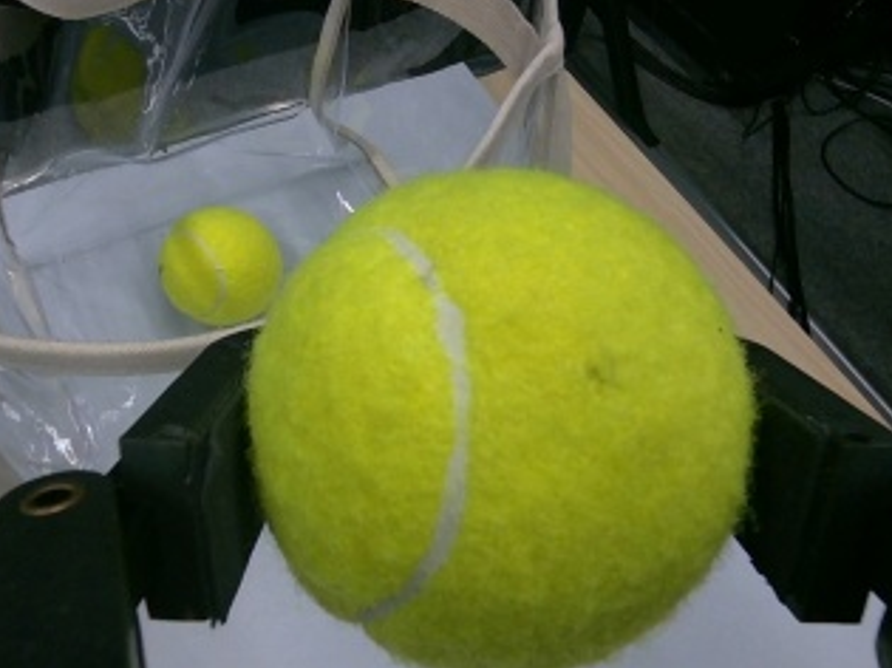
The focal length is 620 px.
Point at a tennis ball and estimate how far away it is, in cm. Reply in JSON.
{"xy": [219, 253], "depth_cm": 32.1}
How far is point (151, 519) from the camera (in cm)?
6.8
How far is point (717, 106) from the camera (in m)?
1.507
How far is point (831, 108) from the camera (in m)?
1.526
